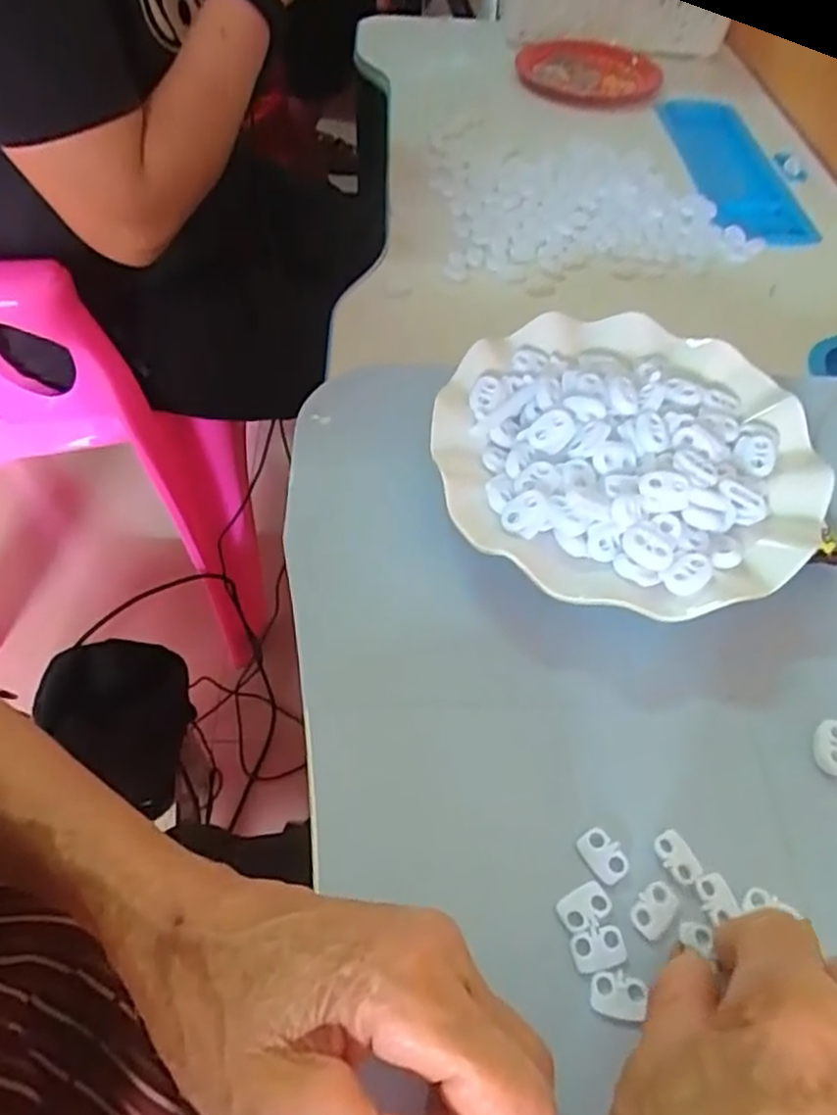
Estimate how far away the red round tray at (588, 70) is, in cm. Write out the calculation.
Edges: (514, 66), (662, 81)
Real size ≈ 15.8 cm
Size in the image = √((662 - 514)² + (81 - 66)²) = 149 px
Focal length ≈ 730 px
Distance from the camera = focal length · real size / size in the image = 730 · 15.8 / 149 = 77.4 cm
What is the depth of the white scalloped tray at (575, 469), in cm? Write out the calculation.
Edges: (437, 469), (831, 469)
Real size ≈ 18.6 cm
Size in the image = 831 - 437 = 394 px
Distance from the camera = focal length · real size / size in the image = 730 · 18.6 / 394 = 34.5 cm
